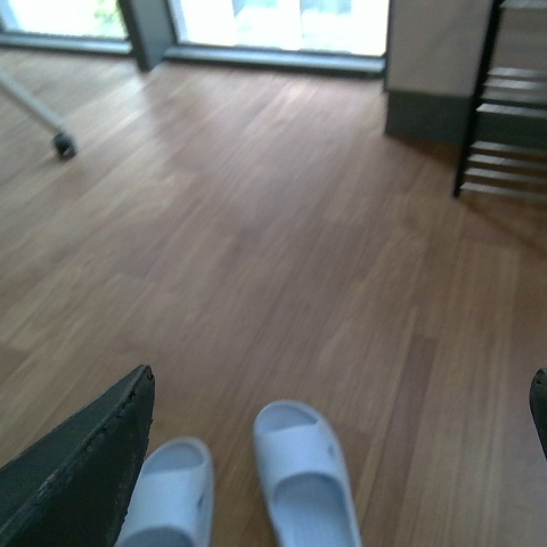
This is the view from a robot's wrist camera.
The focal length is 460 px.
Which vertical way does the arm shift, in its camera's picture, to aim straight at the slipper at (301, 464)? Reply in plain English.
Down, in the image.
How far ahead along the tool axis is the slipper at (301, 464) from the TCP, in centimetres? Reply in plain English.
It's 25.6 cm.
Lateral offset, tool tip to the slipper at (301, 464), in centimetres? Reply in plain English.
Something like 1.4 cm to the left.
